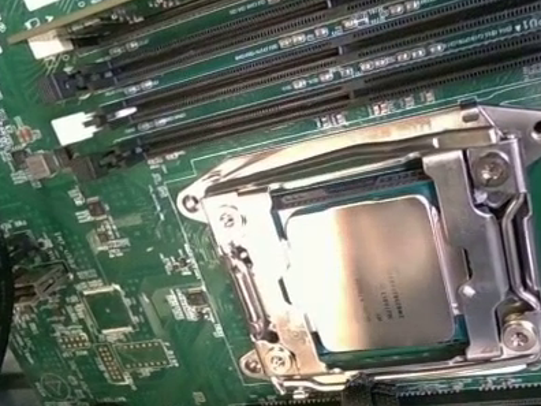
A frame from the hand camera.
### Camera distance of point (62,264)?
Approx. 183 mm

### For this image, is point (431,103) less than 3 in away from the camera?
No

